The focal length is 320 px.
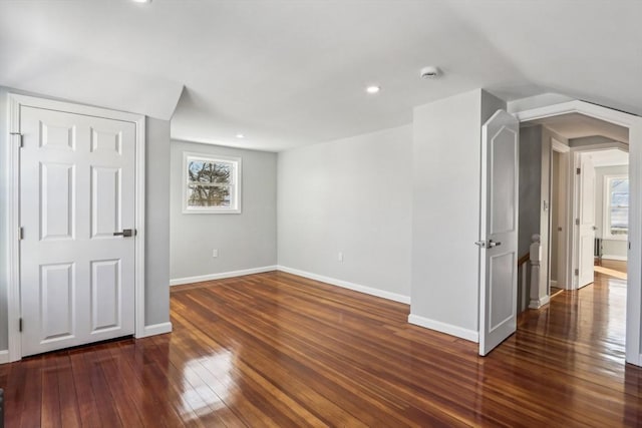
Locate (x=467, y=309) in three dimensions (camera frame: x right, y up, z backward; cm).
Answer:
(141, -91, -310)

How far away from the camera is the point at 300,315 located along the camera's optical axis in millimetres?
3834

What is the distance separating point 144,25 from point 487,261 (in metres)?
3.08

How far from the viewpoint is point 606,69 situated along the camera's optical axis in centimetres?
189

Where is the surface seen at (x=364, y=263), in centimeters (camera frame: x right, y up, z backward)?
(66, -75, -489)

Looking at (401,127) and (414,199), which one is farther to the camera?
(401,127)

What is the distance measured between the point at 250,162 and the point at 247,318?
335 cm

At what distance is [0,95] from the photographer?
2.58 m

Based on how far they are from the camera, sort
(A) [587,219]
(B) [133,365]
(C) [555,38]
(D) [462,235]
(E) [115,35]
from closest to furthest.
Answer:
(C) [555,38], (E) [115,35], (B) [133,365], (D) [462,235], (A) [587,219]

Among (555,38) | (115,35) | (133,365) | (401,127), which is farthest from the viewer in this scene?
(401,127)

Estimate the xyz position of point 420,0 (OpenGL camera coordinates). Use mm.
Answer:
(533, 1141, -1722)

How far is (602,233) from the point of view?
8.09 m

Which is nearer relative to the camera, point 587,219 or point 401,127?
point 401,127

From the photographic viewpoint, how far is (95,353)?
2834 millimetres

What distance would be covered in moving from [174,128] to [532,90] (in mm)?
4303

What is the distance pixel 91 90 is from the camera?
279 centimetres

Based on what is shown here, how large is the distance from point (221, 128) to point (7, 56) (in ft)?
7.85

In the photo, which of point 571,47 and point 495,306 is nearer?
point 571,47

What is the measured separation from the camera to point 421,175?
3.49 m

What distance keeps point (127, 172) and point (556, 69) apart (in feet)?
12.0

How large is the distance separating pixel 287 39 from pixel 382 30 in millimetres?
627

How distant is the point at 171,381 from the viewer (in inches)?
92.8

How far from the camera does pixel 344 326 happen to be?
3477mm
